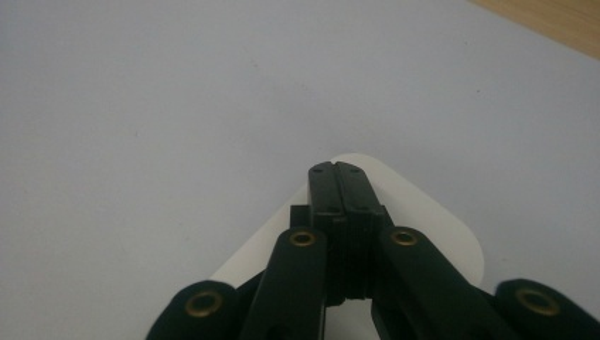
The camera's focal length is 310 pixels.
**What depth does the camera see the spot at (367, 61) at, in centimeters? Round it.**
The camera is 18 cm from the spot at (367, 61).

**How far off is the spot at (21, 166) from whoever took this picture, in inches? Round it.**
I'd estimate 6 in.

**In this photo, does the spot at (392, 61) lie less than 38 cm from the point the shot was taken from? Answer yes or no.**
yes

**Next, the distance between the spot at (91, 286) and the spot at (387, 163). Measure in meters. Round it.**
0.15 m or so.

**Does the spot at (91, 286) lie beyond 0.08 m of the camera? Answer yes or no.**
yes

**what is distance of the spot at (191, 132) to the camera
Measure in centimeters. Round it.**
The spot at (191, 132) sits about 16 cm away.

